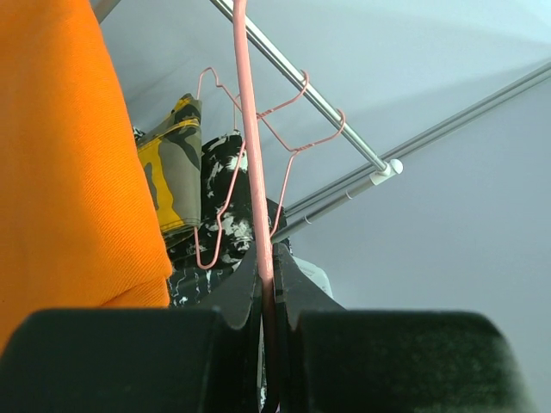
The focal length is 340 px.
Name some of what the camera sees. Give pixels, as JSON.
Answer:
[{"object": "pink hanger", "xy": [250, 130]}]

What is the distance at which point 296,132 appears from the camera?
3.060 ft

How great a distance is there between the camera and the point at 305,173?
110.3cm

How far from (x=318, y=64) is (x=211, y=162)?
340 millimetres

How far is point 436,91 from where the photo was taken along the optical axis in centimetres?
87.2

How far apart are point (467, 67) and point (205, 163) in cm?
68.5

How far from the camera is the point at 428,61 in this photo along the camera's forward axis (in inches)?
30.96

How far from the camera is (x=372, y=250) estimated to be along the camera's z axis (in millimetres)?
1017

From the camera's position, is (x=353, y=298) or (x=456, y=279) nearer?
(x=456, y=279)

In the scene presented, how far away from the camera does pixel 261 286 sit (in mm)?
98

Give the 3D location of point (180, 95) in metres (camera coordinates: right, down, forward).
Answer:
(-0.223, -0.263, 0.771)

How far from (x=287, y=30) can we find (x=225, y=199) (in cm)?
36.9

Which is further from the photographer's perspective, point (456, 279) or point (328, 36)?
point (456, 279)

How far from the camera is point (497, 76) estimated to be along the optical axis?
858 millimetres

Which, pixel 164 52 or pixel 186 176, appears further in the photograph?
pixel 164 52

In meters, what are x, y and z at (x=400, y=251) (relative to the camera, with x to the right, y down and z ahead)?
(0.356, 0.121, 0.962)

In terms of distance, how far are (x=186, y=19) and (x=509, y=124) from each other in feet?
2.779

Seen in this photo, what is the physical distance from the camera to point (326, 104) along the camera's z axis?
50.3 centimetres
